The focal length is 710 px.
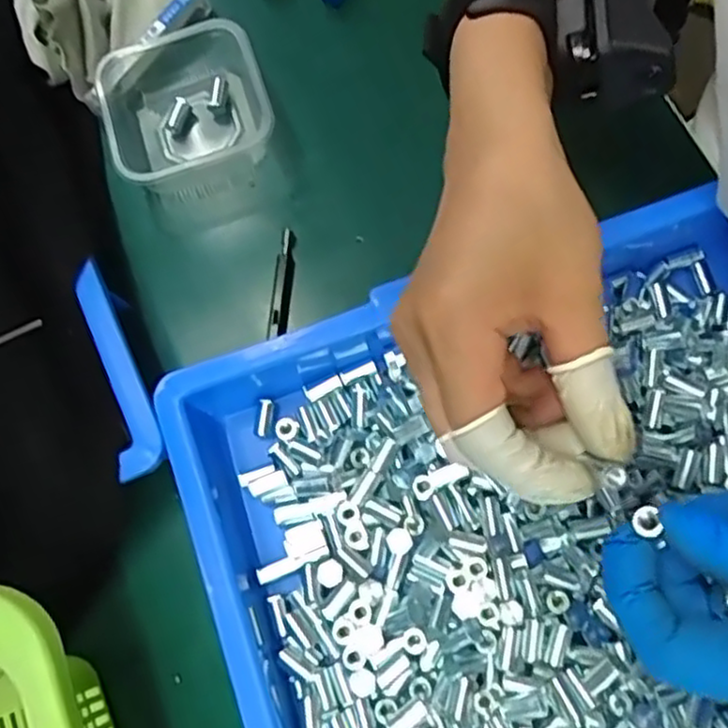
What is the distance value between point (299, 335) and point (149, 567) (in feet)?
0.419

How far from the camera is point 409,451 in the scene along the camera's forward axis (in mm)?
320

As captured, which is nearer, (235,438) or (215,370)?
(215,370)

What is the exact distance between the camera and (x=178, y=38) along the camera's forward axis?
37.4 centimetres

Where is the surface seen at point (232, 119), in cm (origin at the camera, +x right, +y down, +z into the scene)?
(-7.3, -13.5, 39.1)

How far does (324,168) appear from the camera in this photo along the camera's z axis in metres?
0.377

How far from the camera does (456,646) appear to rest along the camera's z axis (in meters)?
0.294

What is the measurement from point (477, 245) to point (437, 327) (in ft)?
0.103

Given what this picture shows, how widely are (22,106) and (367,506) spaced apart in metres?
0.264

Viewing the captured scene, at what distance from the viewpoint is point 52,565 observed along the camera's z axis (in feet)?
1.014

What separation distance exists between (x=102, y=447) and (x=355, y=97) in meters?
0.229

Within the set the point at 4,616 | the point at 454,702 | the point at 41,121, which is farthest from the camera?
the point at 41,121

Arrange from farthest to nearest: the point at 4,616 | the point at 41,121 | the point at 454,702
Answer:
1. the point at 41,121
2. the point at 454,702
3. the point at 4,616

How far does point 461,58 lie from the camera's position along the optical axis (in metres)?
0.273

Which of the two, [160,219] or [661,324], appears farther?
[160,219]

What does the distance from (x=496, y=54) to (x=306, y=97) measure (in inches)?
5.69

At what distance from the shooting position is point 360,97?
396mm

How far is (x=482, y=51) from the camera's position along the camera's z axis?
0.884 feet

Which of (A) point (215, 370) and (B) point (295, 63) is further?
(B) point (295, 63)

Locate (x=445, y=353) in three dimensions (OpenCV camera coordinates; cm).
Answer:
(2.5, -0.3, 21.6)

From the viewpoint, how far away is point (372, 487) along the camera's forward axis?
1.025 feet

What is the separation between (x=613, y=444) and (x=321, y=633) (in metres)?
0.155

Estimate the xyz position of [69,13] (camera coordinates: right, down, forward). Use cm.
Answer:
(-14.9, -17.8, 36.0)
